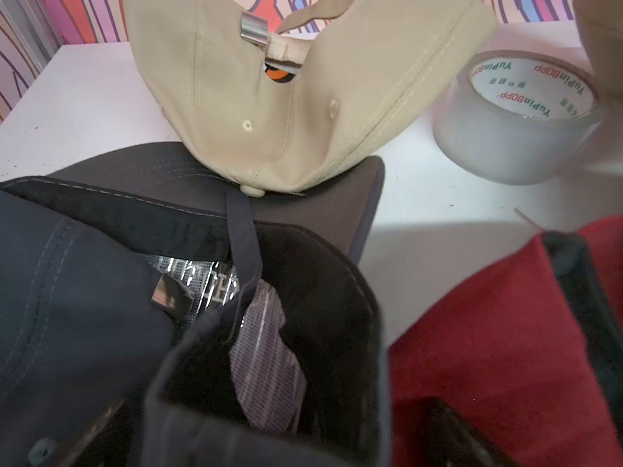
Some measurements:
**How far away from the fingertips is the tan cap at (278, 136)? I need it in inches.**
6.7

**Is the tape roll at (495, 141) on the gripper's right or left side?**
right

**How far forward along the gripper's axis does the tape roll sit relative to the gripper's fingertips? I need it in inches.**
6.2

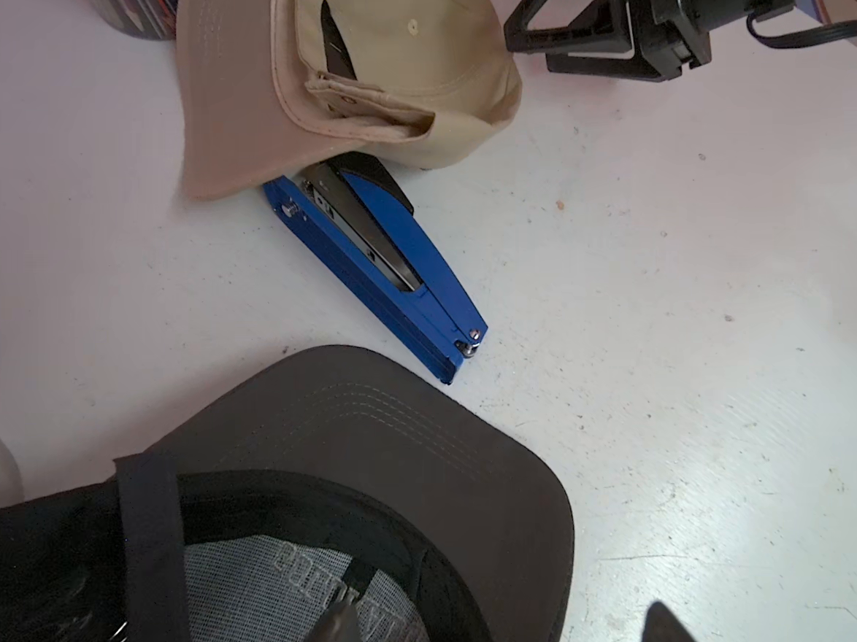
**How far away from the fingertips is the beige baseball cap? I need it in inches.**
11.1

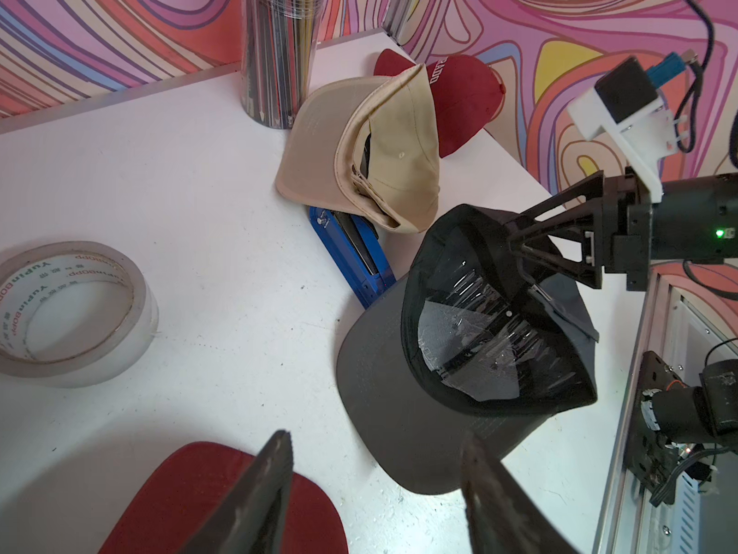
**How far away from the fingertips is the tape roll? I need it in inches.**
11.6

